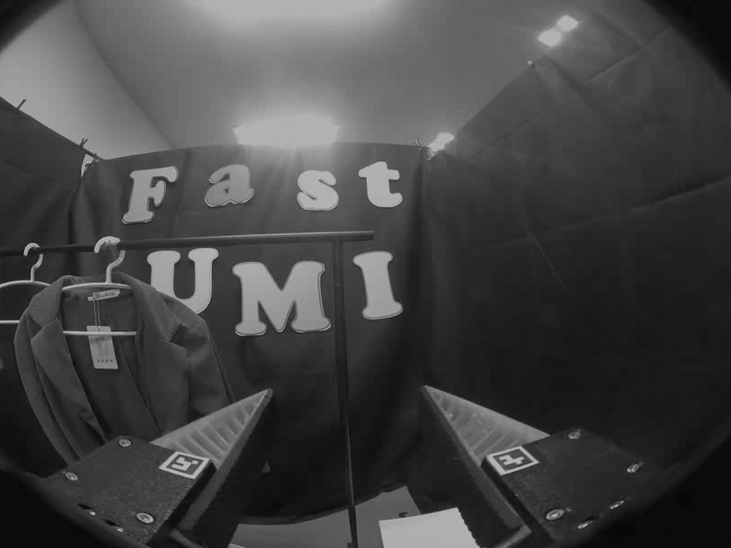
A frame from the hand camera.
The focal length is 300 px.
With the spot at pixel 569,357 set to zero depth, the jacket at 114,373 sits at -7.0 in.
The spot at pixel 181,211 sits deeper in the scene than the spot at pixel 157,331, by 25.7 in.
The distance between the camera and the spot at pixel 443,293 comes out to 41.4 in.
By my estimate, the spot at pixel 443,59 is 74.8 in from the camera.
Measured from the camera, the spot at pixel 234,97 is 84.0 in away.
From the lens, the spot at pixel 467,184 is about 38.6 in away.
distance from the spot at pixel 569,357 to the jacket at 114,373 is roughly 36.6 in
